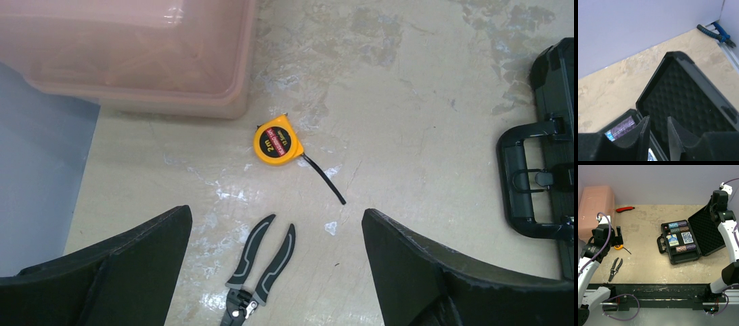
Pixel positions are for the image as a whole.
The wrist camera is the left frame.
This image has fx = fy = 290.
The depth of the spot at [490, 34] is 41 cm.
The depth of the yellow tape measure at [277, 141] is 37 cm.
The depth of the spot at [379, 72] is 40 cm.
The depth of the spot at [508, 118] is 39 cm.
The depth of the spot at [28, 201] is 35 cm.
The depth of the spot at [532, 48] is 40 cm.
